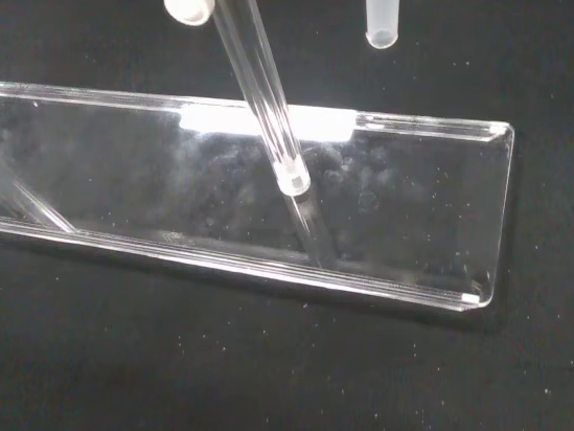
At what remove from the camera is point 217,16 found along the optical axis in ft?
0.701

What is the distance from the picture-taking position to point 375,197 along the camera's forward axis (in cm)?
30.9

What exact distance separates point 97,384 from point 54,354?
29 millimetres

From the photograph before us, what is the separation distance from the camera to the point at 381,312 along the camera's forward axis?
282 mm

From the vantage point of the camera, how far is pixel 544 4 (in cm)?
35.1

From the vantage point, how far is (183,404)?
0.279 meters

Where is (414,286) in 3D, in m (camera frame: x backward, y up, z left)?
(-0.283, -0.031, -0.056)

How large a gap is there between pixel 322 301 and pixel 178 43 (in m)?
0.198

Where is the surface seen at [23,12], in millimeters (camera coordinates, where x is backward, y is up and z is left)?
(-441, 140, 181)

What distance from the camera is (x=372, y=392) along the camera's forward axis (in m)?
0.265

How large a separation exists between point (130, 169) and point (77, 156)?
3.6 cm

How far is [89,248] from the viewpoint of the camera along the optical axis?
0.330 metres

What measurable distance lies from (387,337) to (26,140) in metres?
0.240

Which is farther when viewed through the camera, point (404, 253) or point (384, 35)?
point (404, 253)

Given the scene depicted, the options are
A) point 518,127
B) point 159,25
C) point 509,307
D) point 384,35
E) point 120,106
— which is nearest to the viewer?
point 384,35

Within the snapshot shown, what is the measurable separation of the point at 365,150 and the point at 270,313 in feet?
0.317

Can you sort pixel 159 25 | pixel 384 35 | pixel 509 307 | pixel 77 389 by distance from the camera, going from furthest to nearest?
pixel 159 25 → pixel 77 389 → pixel 509 307 → pixel 384 35

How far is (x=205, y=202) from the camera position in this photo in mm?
328

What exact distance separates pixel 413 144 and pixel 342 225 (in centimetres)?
5.6

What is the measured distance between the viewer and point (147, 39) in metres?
0.402

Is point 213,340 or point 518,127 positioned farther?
point 518,127

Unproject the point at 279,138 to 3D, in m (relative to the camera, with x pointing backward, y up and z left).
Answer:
(-0.277, 0.034, 0.003)

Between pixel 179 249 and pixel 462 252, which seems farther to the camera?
pixel 179 249
